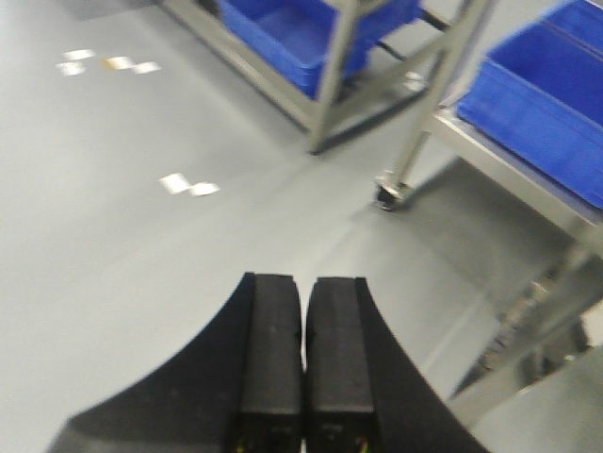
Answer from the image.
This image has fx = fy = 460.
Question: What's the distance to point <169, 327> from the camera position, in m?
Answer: 1.087 metres

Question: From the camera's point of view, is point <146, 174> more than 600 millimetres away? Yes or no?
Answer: Yes

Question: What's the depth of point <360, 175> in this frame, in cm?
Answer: 151.5 centimetres

